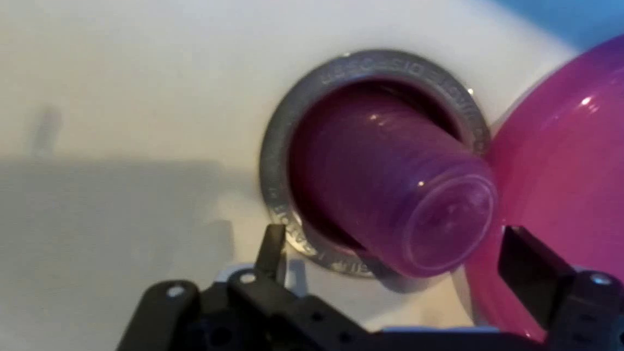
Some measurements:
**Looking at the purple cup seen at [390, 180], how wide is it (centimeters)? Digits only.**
6.4

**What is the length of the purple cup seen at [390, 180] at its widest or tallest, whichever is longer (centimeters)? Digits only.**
9.8

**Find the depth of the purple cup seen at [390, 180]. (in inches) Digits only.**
6.3

